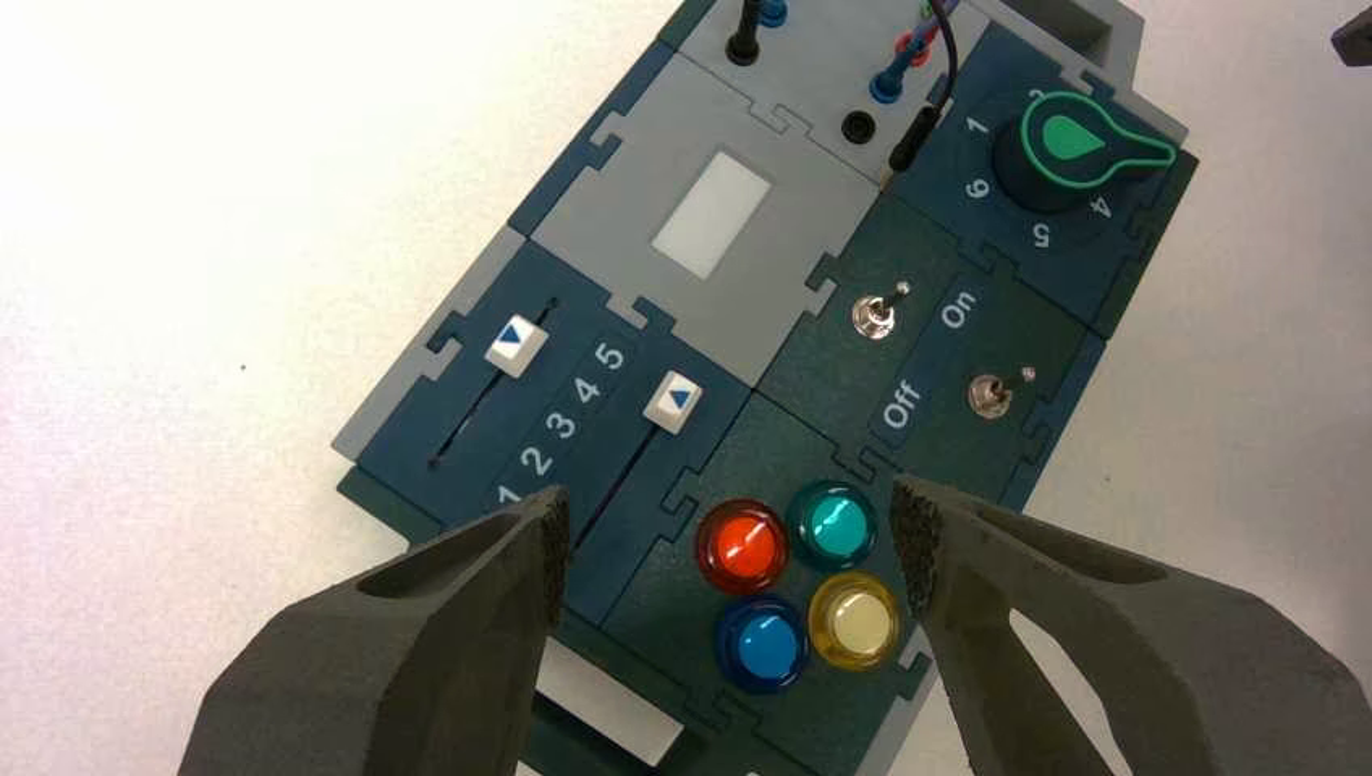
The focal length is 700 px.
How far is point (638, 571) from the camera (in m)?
0.239
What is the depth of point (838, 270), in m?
0.270
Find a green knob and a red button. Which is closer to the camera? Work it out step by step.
Green knob: at (1065, 149), depth: about 26.9 cm
Red button: at (740, 540), depth: about 23.7 cm
Comparison: 23.7 < 26.9
Closer to the camera: red button
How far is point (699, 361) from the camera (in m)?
0.256
